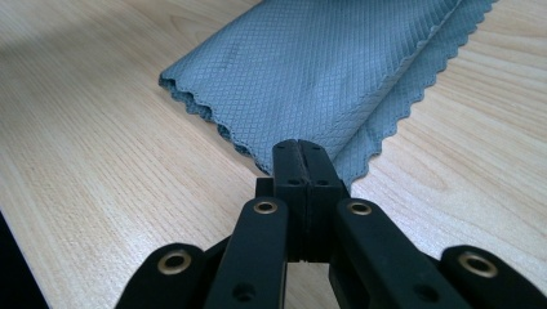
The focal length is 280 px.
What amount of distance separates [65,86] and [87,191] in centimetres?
8.2

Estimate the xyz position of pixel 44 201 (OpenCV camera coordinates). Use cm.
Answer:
(-10.3, 2.1, 12.6)

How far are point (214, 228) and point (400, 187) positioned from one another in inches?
3.06

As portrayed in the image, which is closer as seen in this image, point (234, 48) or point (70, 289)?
point (70, 289)

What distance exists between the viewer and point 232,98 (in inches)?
5.67

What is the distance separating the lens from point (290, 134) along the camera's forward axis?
12.7cm

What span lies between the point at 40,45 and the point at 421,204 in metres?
0.255

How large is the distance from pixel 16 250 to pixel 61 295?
0.032 m

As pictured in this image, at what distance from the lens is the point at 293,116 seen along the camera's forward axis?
0.134 metres

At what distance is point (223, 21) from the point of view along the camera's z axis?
0.192 meters

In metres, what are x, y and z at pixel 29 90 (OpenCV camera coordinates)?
(-0.148, -0.039, 0.169)

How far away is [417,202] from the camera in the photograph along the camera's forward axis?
0.111 m

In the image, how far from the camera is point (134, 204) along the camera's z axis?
12.1 centimetres

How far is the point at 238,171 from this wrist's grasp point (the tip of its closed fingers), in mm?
28

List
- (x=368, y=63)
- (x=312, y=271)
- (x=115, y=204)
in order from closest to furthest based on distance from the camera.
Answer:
1. (x=312, y=271)
2. (x=115, y=204)
3. (x=368, y=63)

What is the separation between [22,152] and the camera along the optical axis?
0.468ft

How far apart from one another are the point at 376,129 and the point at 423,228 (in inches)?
1.91

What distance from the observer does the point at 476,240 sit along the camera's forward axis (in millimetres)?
102

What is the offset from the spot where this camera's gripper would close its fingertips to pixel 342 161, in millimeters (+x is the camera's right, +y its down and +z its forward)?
(20, -4, 4)

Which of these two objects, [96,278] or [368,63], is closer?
[96,278]

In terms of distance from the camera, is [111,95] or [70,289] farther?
[111,95]

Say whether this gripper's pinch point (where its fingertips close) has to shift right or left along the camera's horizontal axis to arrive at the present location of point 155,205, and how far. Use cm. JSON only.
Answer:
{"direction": "left", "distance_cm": 5.9}

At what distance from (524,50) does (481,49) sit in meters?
0.021

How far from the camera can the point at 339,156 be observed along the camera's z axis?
0.118 meters

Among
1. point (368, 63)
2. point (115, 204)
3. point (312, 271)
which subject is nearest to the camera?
point (312, 271)

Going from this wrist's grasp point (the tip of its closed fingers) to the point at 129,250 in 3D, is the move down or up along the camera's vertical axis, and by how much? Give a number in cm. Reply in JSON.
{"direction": "down", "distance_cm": 3.2}

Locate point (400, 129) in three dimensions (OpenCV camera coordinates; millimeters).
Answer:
(60, -12, 131)
